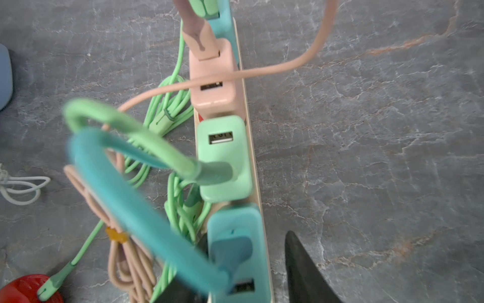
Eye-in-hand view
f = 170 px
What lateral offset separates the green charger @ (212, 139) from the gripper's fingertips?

That's 16 millimetres left.

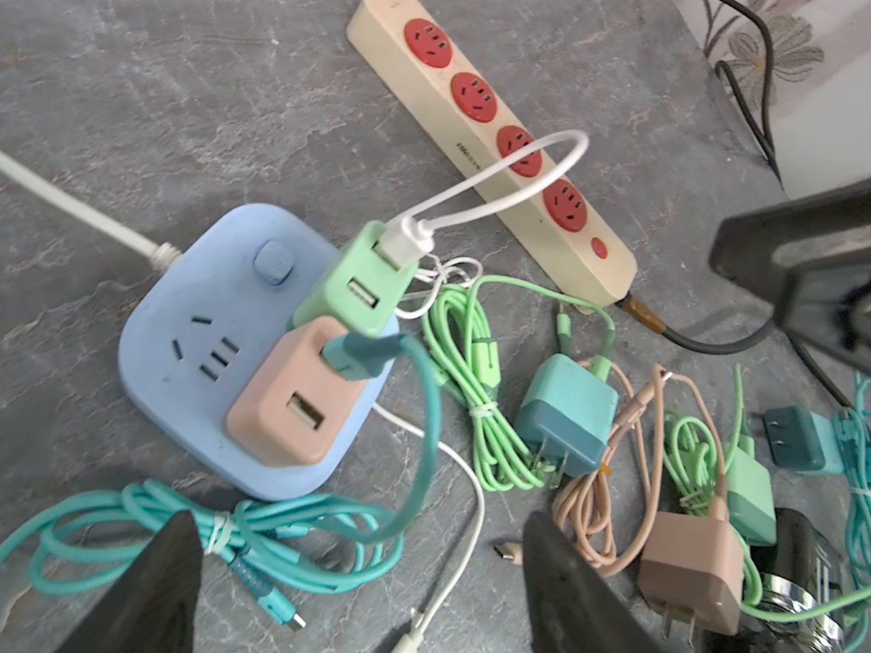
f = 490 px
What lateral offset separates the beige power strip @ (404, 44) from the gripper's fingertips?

That's 26 millimetres right.

